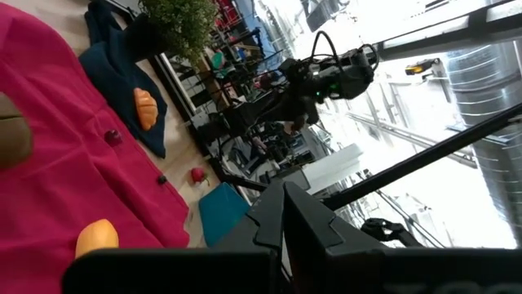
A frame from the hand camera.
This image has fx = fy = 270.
Is the smooth brown egg-shaped toy fruit at 99,235 right of the gripper or left of it? Answer in JSON.
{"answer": "left"}
From the hand camera, give the smooth brown egg-shaped toy fruit at 99,235's vertical offset from the gripper centerline. Use mm. Answer in JSON. Positive means down.
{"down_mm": 103}
How far is the smooth brown egg-shaped toy fruit at 99,235 from where the picture was taken? Use mm. Answer in JSON.
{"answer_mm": 243}
The red cloth at 84,182: left or right of the hand? Answer in JSON.
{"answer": "left"}
If we only count the gripper's forward direction, how far is the red cloth at 84,182 from the fingertips? Use mm. Answer in JSON.
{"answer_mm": 155}
